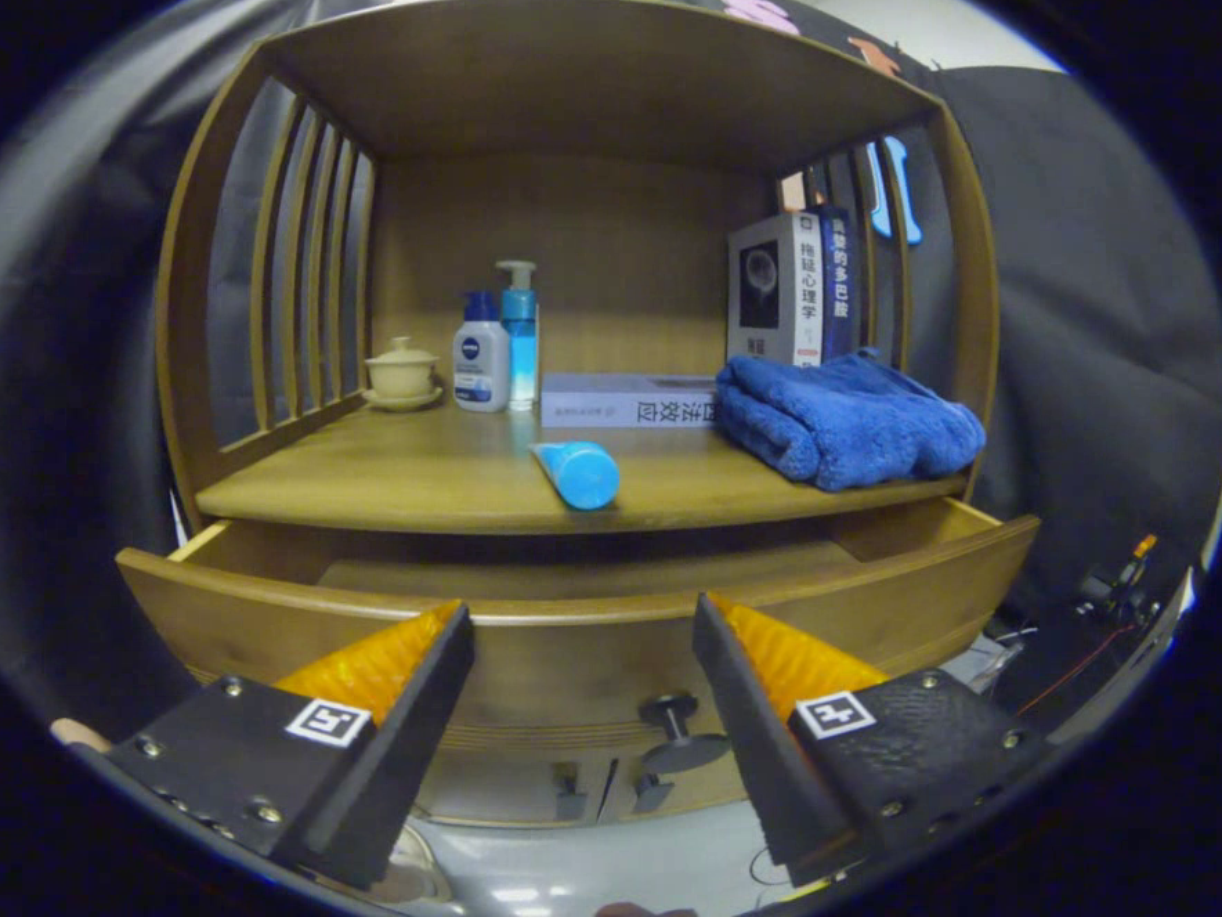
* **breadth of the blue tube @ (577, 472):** 3.5 cm
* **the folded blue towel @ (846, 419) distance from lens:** 23.7 cm
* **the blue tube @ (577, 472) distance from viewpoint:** 21.0 cm
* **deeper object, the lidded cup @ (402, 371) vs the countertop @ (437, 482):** the lidded cup
